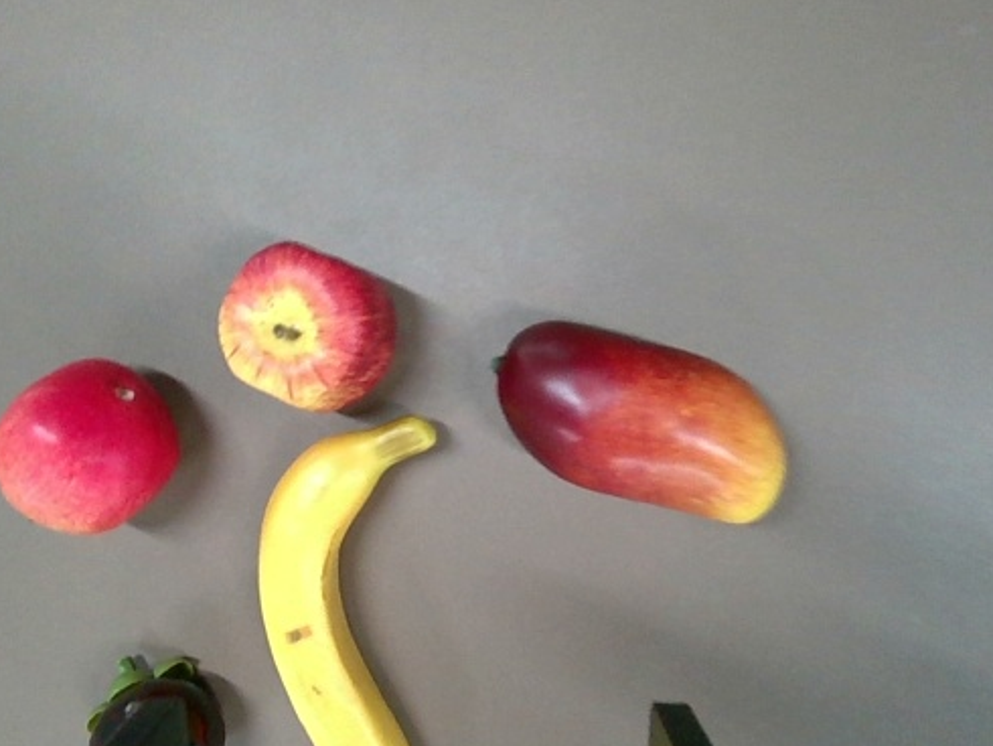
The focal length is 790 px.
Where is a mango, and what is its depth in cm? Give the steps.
Pixel: (641, 418)
Edges: (497, 383), (787, 460)
Apparent size = √((787 − 497)² + (460 − 383)²) = 300 px
Actual size ≈ 11.8 cm
Distance = focal length × actual size / apparent size = 790 × 11.8 / 300 = 31.1 cm
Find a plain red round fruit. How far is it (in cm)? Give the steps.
Pixel: (86, 449)
Edges: (22, 511), (151, 382)
Apparent size = √((151 − 22)² + (511 − 382)²) = 182 px
Actual size ≈ 7.8 cm
Distance = focal length × actual size / apparent size = 790 × 7.8 / 182 = 33.9 cm
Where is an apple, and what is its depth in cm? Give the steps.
Pixel: (309, 325)
Edges: (228, 293), (389, 365)
Apparent size = √((389 − 228)² + (365 − 293)²) = 176 px
Actual size ≈ 7.1 cm
Distance = focal length × actual size / apparent size = 790 × 7.1 / 176 = 31.9 cm
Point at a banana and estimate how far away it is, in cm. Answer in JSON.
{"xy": [329, 643], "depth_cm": 35.5}
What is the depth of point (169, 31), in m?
0.367
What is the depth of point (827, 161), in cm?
32.1
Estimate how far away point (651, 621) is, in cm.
36.0
